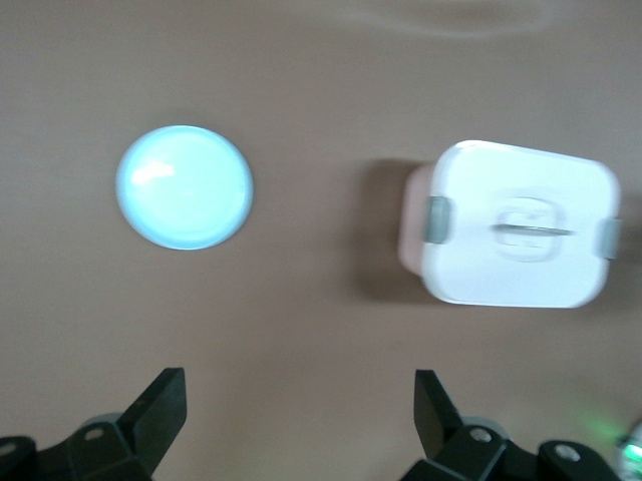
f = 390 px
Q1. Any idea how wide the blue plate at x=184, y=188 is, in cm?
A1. 19.9 centimetres

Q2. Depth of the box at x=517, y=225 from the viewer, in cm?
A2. 57.8 centimetres

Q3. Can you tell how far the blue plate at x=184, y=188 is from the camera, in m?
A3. 0.596 metres

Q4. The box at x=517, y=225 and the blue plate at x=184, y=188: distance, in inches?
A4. 20.0 inches

